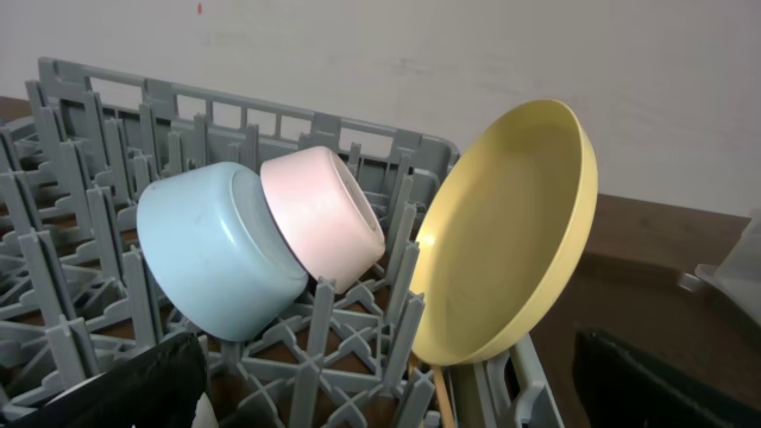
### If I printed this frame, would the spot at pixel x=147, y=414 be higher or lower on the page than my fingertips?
lower

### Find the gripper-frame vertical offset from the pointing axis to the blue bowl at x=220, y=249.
3.7 cm down

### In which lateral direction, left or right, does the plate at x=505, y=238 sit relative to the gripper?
right

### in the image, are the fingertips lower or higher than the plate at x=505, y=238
lower

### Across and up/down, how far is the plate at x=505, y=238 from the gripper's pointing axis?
8.3 cm right, then 5.8 cm down

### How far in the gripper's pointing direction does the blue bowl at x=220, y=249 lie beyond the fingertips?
about 10.9 cm

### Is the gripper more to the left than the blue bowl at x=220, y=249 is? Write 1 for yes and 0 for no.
0

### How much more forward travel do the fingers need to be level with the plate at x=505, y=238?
about 15.8 cm

